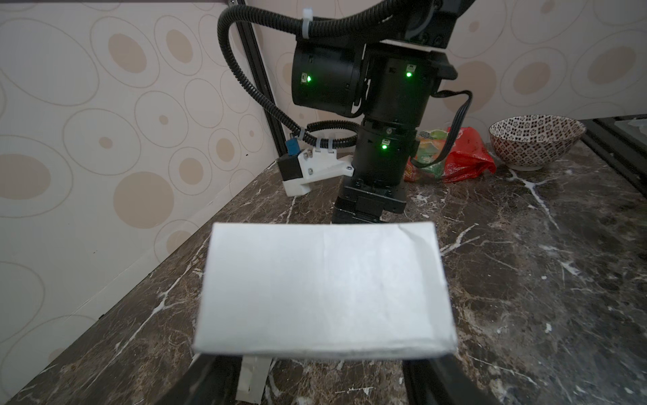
Should you shift left or right to be lined up with the red packet at (465,154)? -> Right.
Is the red packet at (465,154) still farther away than 17 centimetres along the line the tool tip is pointing? (Y/N) -> Y.
